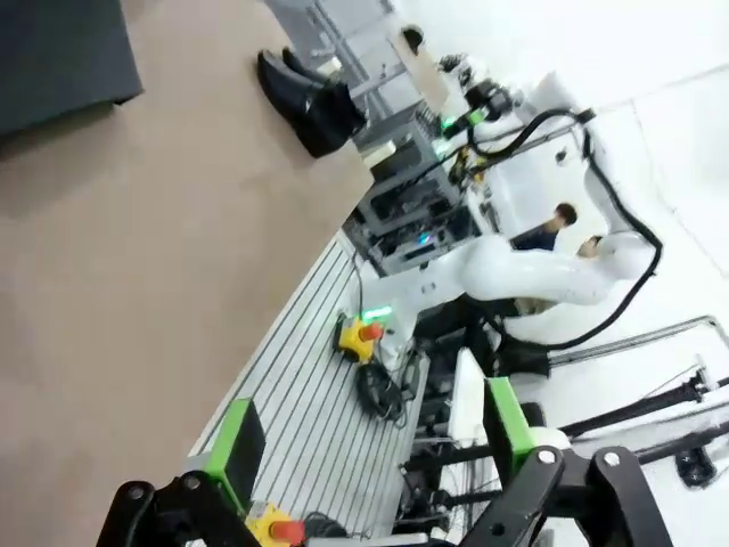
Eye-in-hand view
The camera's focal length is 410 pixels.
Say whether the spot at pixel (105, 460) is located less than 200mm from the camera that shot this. no
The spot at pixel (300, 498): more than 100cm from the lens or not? no
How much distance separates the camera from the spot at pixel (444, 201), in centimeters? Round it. roughly 278cm
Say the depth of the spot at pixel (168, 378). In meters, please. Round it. roughly 0.42m
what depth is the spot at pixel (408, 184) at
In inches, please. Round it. roughly 113in
